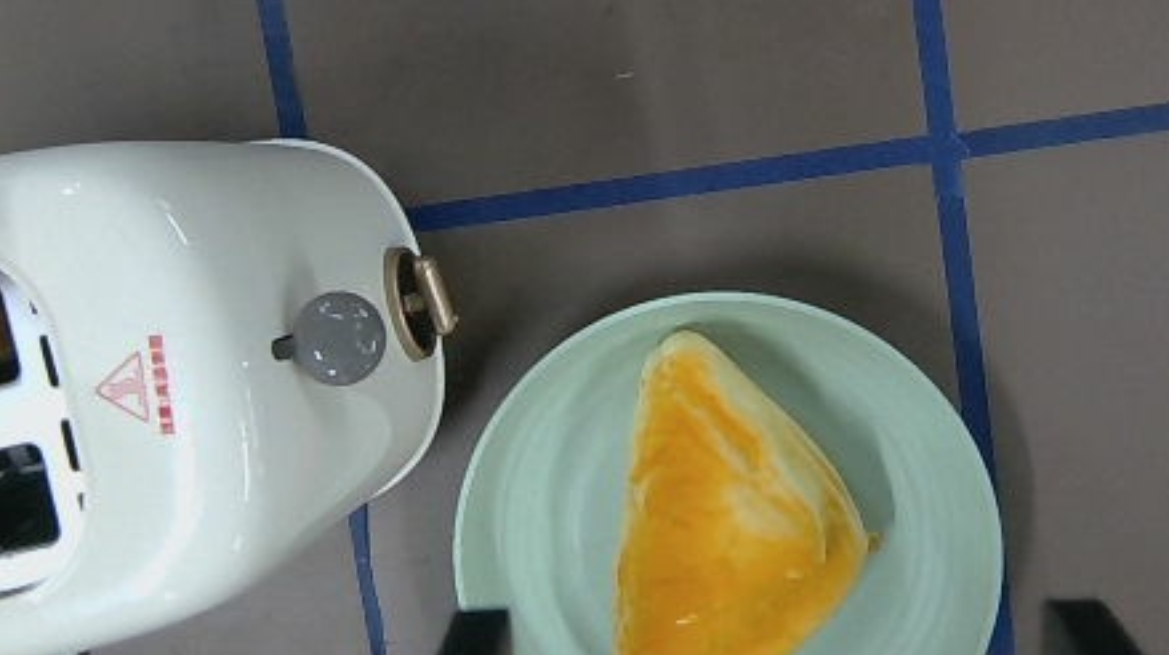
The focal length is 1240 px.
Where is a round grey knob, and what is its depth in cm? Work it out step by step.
Position in the image: (336, 344)
Edges: (298, 314), (378, 362)
Size in pixels = √((378 − 298)² + (362 − 314)²) = 93 px
True size ≈ 2.4 cm
Distance = focal length × true size ÷ size in pixels = 1240 × 2.4 ÷ 93 = 32.0 cm
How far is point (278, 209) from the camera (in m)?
0.35
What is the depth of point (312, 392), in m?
0.33
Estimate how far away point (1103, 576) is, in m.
0.47
